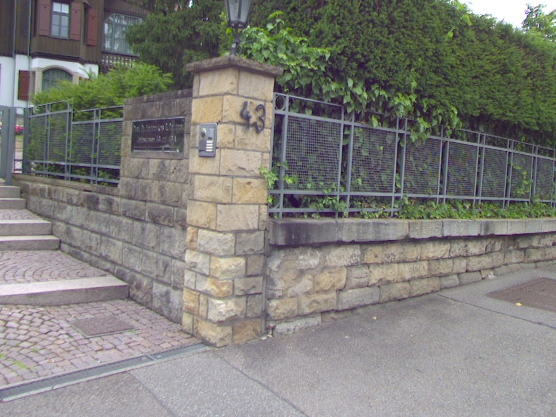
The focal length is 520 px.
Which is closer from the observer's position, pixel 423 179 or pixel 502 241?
pixel 423 179

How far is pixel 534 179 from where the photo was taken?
25.6 ft

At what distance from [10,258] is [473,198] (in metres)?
5.57

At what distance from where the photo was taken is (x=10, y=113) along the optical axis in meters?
7.88

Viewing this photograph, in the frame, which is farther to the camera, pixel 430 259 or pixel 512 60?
pixel 512 60

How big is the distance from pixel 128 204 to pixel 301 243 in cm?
190

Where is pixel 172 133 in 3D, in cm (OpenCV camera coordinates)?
(-93, -64, 451)

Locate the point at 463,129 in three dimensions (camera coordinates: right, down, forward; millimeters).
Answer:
(2252, -927, 6409)

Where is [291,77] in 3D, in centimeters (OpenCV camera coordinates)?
(11, -109, 442)

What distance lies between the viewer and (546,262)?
26.1ft

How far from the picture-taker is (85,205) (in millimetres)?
6050

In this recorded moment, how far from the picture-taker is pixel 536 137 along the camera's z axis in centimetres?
790

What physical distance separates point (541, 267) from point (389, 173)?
3.53 meters

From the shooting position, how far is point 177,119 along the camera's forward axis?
4468mm

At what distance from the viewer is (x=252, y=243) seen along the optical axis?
411 cm

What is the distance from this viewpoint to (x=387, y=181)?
541 centimetres

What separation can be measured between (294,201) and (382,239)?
980 mm

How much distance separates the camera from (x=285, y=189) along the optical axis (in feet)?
14.4

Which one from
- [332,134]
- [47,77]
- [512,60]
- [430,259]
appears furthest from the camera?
[47,77]

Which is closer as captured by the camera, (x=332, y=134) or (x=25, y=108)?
(x=332, y=134)

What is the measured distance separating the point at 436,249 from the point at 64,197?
456 centimetres

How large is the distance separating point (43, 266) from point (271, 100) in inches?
120

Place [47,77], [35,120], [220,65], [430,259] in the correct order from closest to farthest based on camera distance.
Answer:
[220,65] < [430,259] < [35,120] < [47,77]
